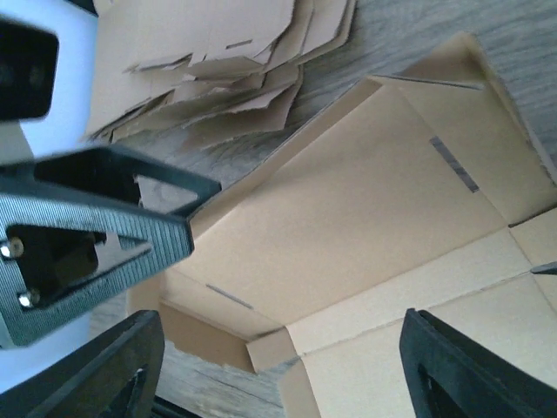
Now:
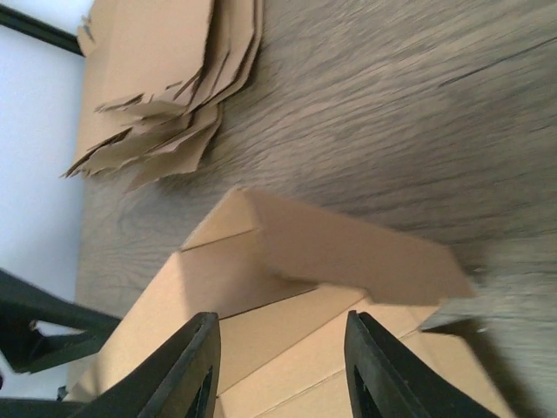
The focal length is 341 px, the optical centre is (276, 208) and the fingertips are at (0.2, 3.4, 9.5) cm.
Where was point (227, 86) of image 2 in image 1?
[326, 43]
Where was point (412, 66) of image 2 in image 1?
[555, 26]
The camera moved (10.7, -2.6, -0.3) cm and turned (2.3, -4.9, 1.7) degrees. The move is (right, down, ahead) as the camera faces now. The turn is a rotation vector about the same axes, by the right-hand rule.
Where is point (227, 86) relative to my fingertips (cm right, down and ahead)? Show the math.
Match in image 1: (326, 43)
Lens distortion: small
With the camera's turn undone = (326, 43) rotated by (-2.3, 4.9, -1.7) degrees = (350, 55)
Disparity in x = 350 - 227 = 123 px
Pixels from centre = 350 - 276 = 74 px
Depth = (focal length · move right - pixels from centre · move ahead) / disparity = (341 · 10.7 - 74 · (-0.3)) / 123 = (3648.7 - (-22.2)) / 123 = 3670.9 / 123 = 29.8 cm
Right of the camera = (x - centre x) · depth / focal length = (227 - 276) · 29.8 / 341 = -4.3 cm
Down from the camera = (y - centre y) · depth / focal length = (86 - 208) · 29.8 / 341 = -10.7 cm
Offset = (right, down, depth) - fingertips = (-4.3, -10.7, 29.8) - (0.2, 3.4, 9.5) = (-4.5, -14.1, 20.3) cm
Between the fingers? no
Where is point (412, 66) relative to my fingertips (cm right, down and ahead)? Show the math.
Match in image 1: (555, 26)
Lens distortion: small
With the camera's turn undone = (555, 26) rotated by (-2.3, 4.9, -1.7) degrees = (595, 21)
Disparity in x = 595 - 412 = 183 px
Pixels from centre = 595 - 276 = 319 px
Depth = (focal length · move right - pixels from centre · move ahead) / disparity = (341 · 10.7 - 319 · (-0.3)) / 183 = (3648.7 - (-95.7)) / 183 = 3744.4 / 183 = 20.5 cm
Right of the camera ≈ 8.3 cm
Down from the camera ≈ -8.7 cm
Offset = (right, down, depth) - fingertips = (8.3, -8.7, 20.5) - (0.2, 3.4, 9.5) = (8.1, -12.1, 11.0) cm
Between the fingers? no
